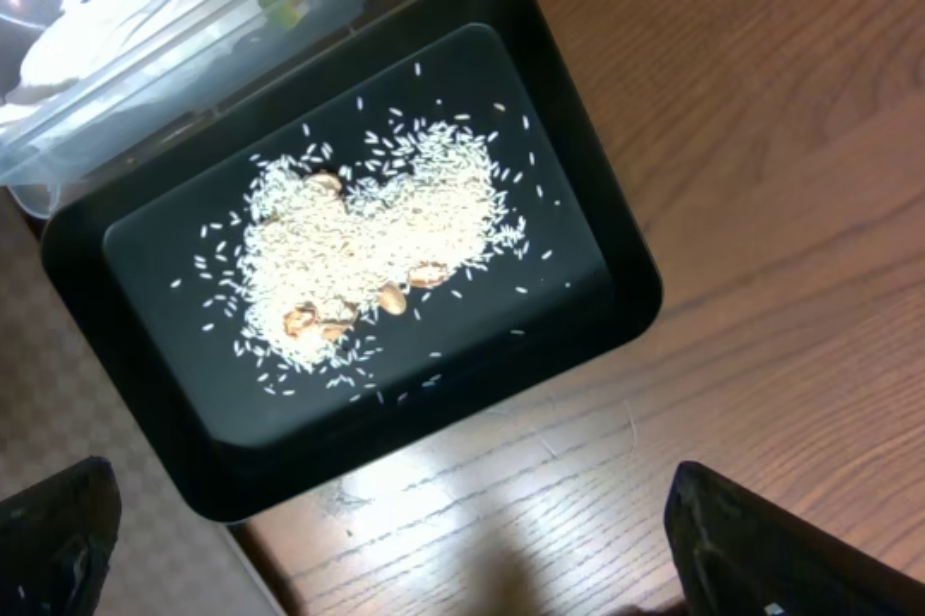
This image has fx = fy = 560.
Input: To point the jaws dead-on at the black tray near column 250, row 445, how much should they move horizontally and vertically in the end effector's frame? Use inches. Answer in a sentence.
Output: To line the gripper up with the black tray near column 250, row 445 in its own frame, it should move 3.2 in to the left and 5.7 in down.
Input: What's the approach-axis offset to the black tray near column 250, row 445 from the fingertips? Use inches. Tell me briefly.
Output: 7.7 in more.
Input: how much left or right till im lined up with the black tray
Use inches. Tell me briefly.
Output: Roughly 3.2 in to the left for the black tray.
